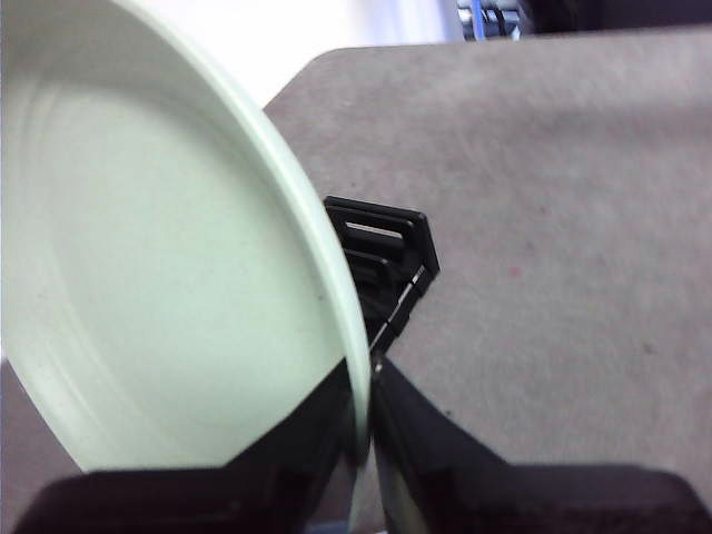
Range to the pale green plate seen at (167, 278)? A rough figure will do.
16 centimeters.
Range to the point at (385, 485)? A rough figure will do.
10 centimeters.
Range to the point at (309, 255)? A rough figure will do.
10 centimeters.
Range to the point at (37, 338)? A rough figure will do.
19 centimeters.
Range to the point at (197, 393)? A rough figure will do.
17 centimeters.
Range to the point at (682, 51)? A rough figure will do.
65 centimeters.
